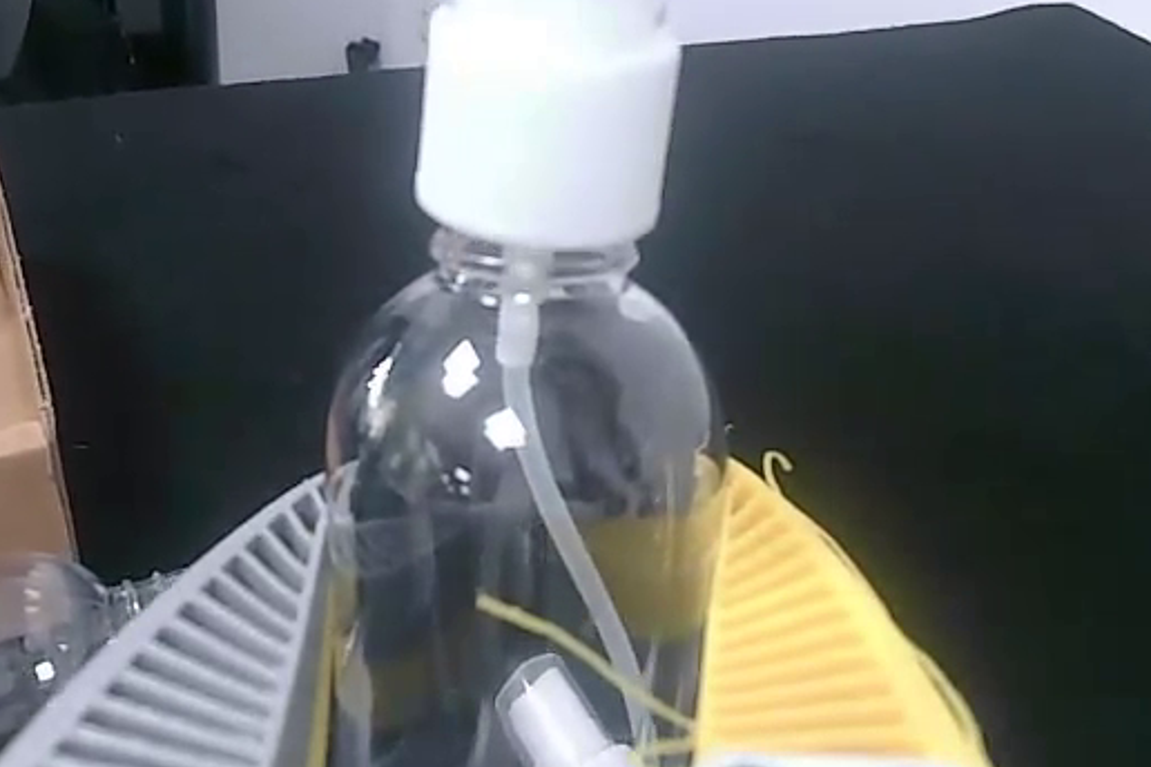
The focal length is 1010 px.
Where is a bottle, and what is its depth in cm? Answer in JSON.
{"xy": [525, 464], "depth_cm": 9.3}
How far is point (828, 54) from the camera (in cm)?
60.2
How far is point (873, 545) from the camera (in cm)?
28.0
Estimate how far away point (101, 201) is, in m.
0.380
